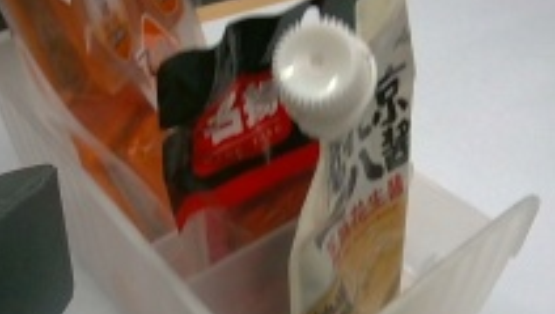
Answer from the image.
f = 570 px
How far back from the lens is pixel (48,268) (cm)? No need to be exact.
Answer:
9 centimetres
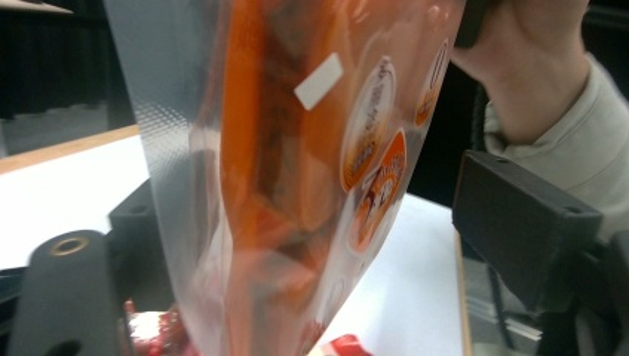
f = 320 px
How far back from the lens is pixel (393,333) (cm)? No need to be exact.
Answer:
27 centimetres
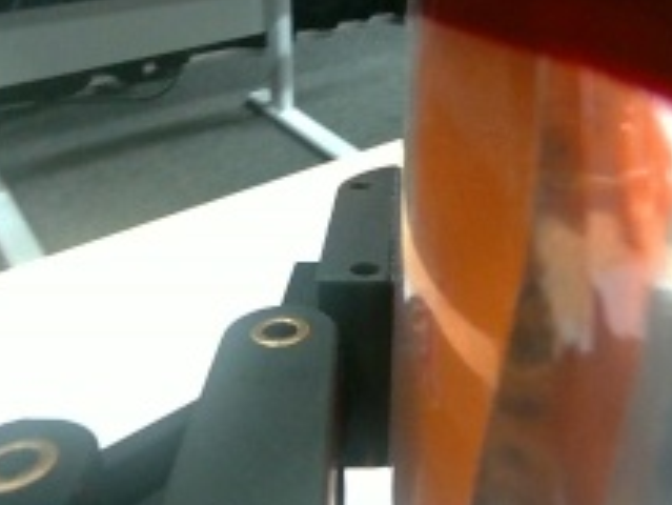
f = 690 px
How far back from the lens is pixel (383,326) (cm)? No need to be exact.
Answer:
9 centimetres
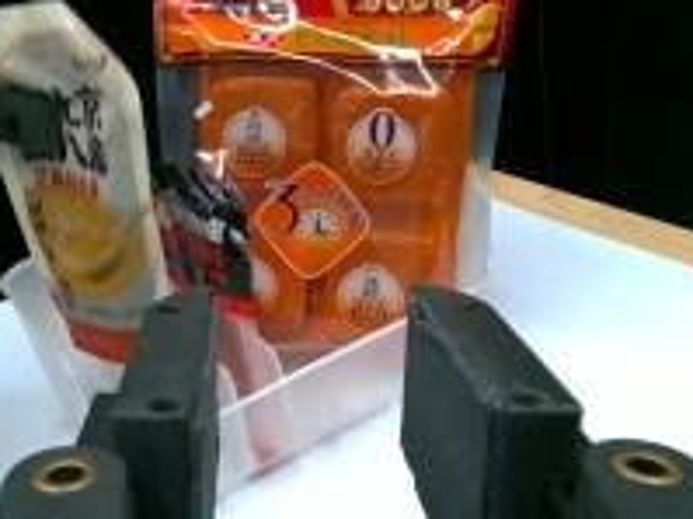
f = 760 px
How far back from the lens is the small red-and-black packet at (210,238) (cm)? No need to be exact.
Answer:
32 centimetres
